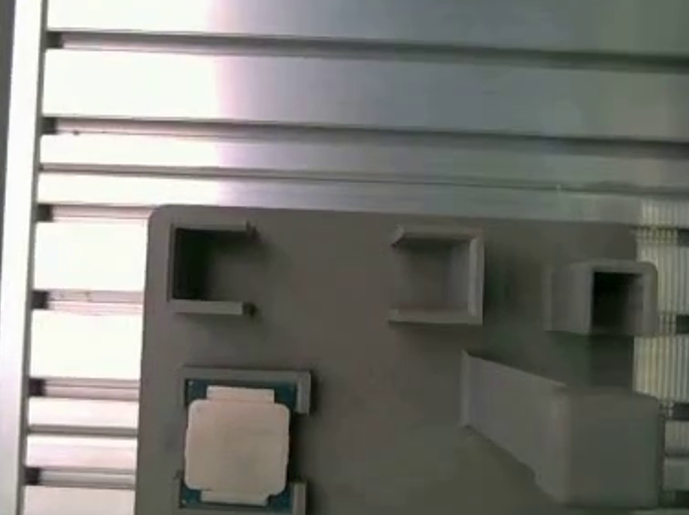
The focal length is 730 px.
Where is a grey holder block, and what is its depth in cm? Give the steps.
Location: (589, 441)
Edges: (546, 494), (570, 387)
Apparent size = sqrt((570 - 546)^2 + (494 - 387)^2) = 110 px
Actual size: about 2.8 cm
Depth = focal length * actual size / apparent size = 730 * 2.8 / 110 = 18.6 cm
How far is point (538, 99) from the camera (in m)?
0.331
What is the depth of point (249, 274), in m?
0.323
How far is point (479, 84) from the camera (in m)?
0.331
